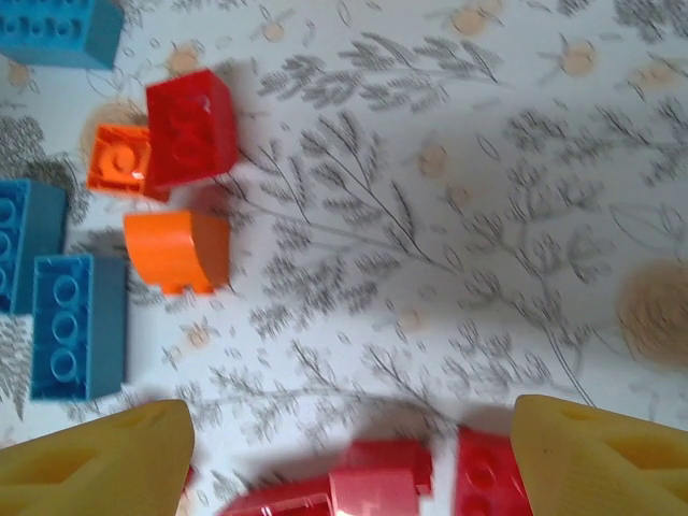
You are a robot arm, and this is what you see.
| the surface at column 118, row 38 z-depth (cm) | 21.8 |
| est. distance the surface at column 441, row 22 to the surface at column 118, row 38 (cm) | 16.6 |
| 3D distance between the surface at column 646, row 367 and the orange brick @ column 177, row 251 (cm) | 18.2 |
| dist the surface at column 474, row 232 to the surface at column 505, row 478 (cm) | 8.9 |
